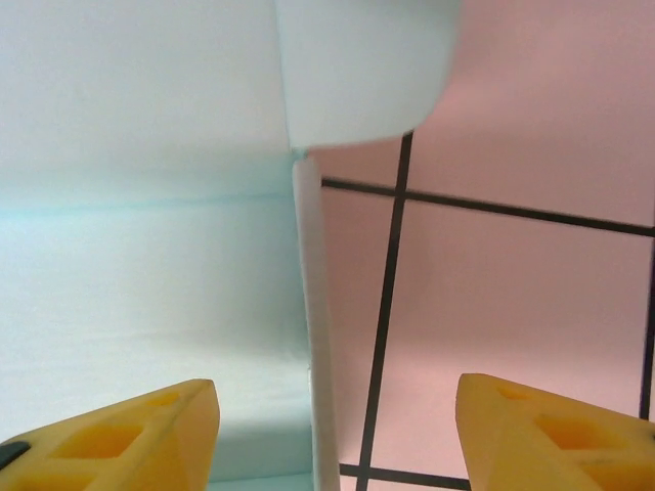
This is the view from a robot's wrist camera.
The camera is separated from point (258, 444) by 5.5in.
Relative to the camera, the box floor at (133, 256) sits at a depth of 5.7in.
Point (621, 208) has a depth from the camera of 6.0in.
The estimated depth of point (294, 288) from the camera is 5.7in.
